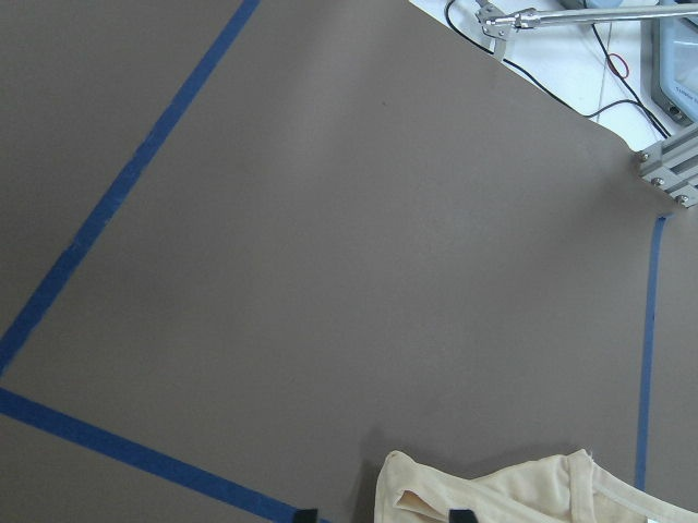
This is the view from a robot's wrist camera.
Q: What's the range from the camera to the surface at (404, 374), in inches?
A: 12.4 inches
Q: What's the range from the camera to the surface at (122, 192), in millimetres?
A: 285 millimetres
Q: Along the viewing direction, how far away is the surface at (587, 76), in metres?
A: 0.686 metres
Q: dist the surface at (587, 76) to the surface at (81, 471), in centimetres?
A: 72.6 centimetres
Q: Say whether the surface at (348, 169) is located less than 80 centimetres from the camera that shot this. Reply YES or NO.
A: YES
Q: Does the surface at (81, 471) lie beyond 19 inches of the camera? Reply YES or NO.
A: NO
